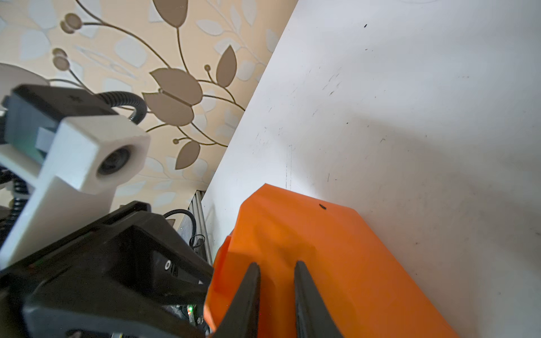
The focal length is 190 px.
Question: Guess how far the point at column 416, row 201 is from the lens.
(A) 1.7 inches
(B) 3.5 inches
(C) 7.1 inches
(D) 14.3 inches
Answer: (C) 7.1 inches

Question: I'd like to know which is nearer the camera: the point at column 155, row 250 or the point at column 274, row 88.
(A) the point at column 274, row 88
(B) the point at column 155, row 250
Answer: (B) the point at column 155, row 250

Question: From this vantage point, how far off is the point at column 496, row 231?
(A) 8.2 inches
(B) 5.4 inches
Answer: (B) 5.4 inches

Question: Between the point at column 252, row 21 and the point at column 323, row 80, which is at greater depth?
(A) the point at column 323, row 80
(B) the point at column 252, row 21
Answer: (B) the point at column 252, row 21

